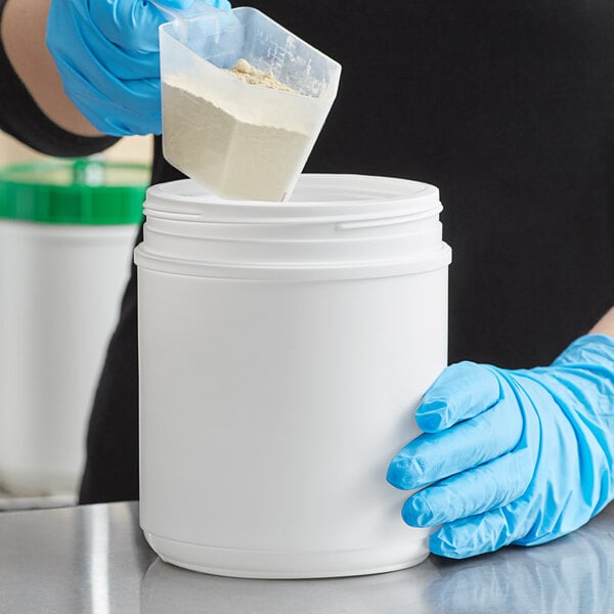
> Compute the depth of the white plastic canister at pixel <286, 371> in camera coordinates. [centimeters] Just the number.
70.3
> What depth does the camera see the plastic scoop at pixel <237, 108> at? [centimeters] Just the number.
71.4
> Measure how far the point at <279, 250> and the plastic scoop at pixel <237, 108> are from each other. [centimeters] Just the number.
6.3
